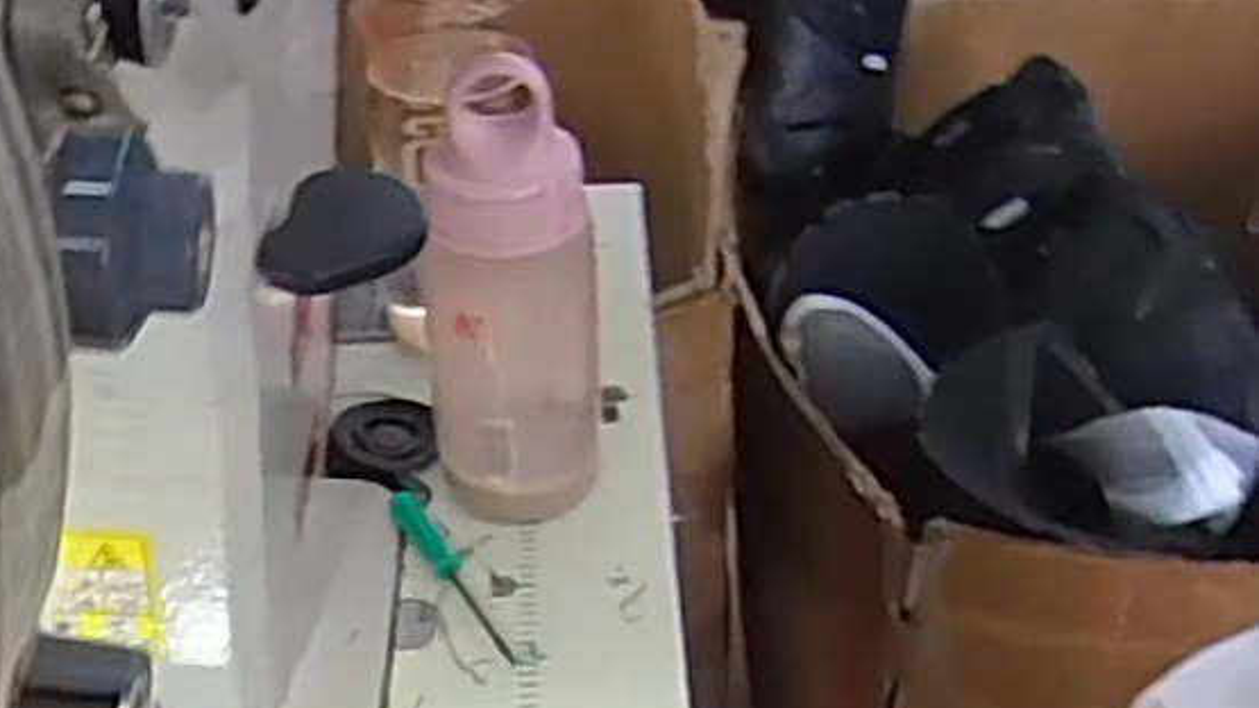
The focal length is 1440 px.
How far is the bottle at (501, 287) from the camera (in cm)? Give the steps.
Opposite edges: (504, 51), (515, 523)
Actual span across the view: about 19.0 cm
Span in pixels = sqrt((515 - 504)^2 + (523 - 51)^2) = 472 px
Depth = focal length * actual span / span in pixels = 1440 * 19.0 / 472 = 58.0 cm
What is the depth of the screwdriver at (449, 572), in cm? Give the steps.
Opposite edges: (393, 491), (516, 665)
Actual span across the view: about 8.7 cm
Span in pixels = sqrt((516 - 393)^2 + (665 - 491)^2) = 213 px
Depth = focal length * actual span / span in pixels = 1440 * 8.7 / 213 = 58.8 cm
